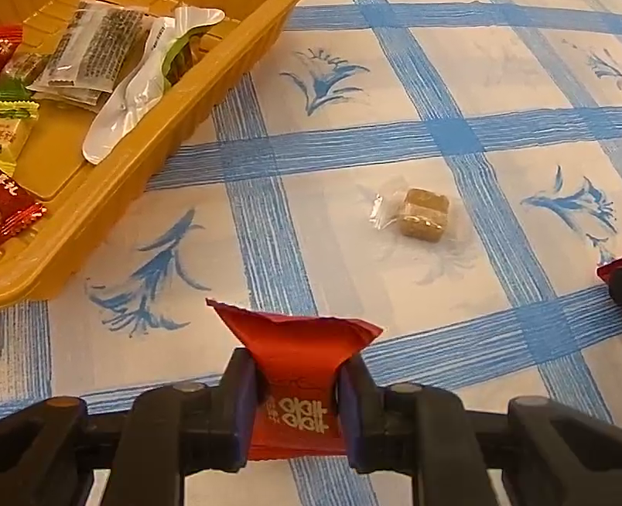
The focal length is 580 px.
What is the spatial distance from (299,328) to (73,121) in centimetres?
19.9

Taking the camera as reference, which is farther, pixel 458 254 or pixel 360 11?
pixel 360 11

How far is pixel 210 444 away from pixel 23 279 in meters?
0.095

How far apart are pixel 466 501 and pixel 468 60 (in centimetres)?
33.6

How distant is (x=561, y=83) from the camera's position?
353 millimetres

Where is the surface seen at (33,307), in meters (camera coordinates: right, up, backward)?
(-0.116, -0.024, -0.223)

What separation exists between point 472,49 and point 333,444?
30.2cm

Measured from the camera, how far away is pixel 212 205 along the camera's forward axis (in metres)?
0.263

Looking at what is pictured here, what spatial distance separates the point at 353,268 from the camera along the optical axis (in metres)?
0.253

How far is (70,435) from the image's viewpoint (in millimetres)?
82

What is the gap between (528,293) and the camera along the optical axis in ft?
0.838

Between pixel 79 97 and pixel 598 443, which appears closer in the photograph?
pixel 598 443

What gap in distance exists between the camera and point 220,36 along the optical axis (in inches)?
13.05

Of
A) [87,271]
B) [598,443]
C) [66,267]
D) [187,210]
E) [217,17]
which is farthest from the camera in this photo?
[217,17]

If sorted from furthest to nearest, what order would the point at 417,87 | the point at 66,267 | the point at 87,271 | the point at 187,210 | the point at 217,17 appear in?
1. the point at 417,87
2. the point at 217,17
3. the point at 187,210
4. the point at 87,271
5. the point at 66,267

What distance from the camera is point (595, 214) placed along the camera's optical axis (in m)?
0.288

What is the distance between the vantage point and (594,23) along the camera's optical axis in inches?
16.26

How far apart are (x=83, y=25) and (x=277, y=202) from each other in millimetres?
154

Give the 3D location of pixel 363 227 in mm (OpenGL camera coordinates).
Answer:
(24, 12, -266)

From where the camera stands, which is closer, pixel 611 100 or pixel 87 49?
pixel 87 49

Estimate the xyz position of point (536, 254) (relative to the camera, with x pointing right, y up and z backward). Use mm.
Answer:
(111, -1, -269)

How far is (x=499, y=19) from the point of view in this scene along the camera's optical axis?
38.8 cm
